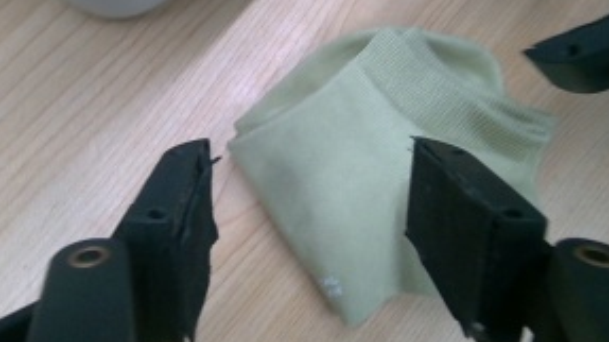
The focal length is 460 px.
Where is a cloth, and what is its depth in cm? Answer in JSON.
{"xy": [395, 83], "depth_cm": 15.6}
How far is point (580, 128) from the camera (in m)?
0.185
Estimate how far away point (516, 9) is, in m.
0.195
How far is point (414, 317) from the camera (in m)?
0.167
